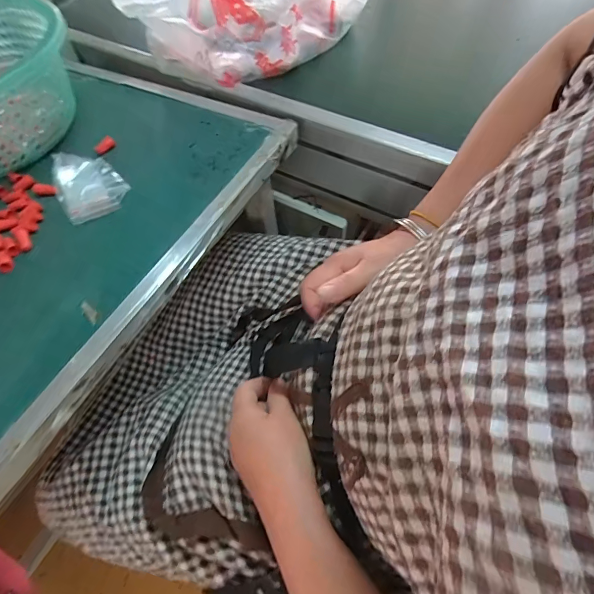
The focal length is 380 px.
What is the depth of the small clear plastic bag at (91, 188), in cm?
41.6
